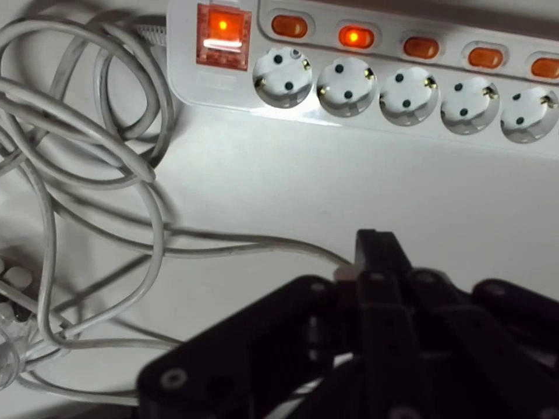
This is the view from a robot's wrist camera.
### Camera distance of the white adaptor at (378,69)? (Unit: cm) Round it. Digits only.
27

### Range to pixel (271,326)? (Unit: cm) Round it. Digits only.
10

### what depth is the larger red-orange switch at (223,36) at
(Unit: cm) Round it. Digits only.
27

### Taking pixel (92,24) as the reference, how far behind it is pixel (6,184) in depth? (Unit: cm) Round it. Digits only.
8

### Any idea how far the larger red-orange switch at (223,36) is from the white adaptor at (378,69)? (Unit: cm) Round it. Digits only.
10

